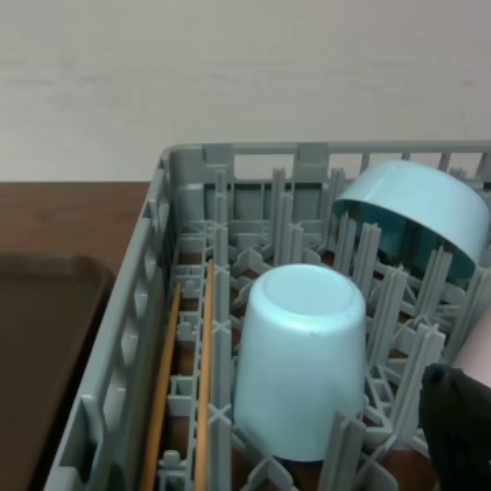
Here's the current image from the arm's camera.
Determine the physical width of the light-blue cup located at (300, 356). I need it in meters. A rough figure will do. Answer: 0.06 m
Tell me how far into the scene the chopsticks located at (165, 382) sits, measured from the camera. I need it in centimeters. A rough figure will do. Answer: 29 cm
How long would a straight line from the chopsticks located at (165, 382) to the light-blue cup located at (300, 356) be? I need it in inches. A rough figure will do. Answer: 4 in
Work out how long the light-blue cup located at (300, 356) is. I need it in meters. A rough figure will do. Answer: 0.10 m
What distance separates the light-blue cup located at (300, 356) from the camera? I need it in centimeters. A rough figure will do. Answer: 21 cm
